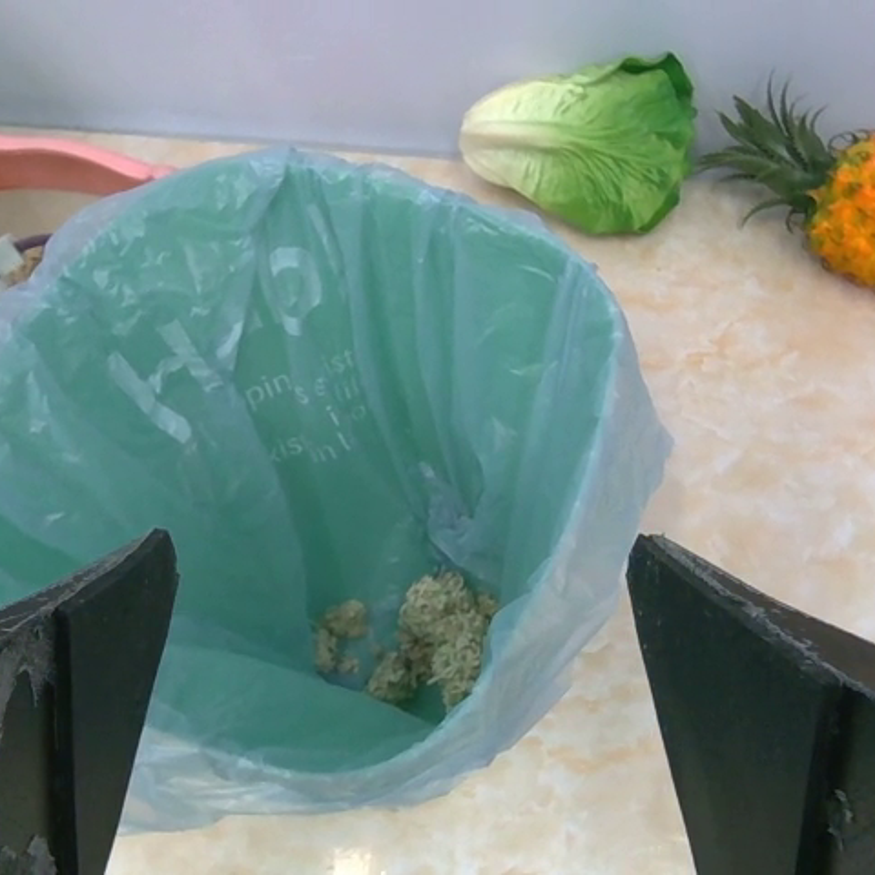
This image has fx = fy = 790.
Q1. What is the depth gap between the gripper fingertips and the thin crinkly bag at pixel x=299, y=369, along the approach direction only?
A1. Around 18.7 centimeters forward.

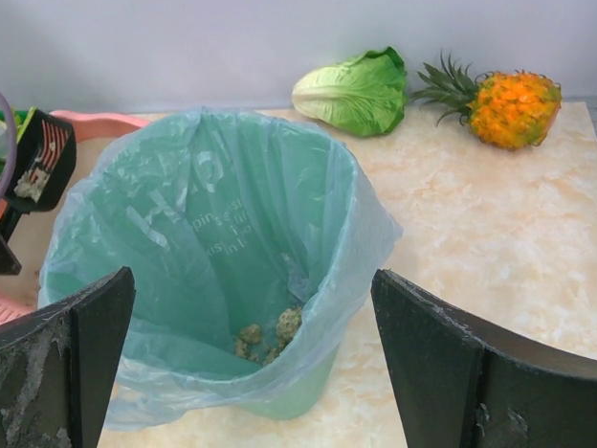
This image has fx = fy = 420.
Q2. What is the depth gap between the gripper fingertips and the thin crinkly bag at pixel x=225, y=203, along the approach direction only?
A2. Around 20.0 centimeters forward.

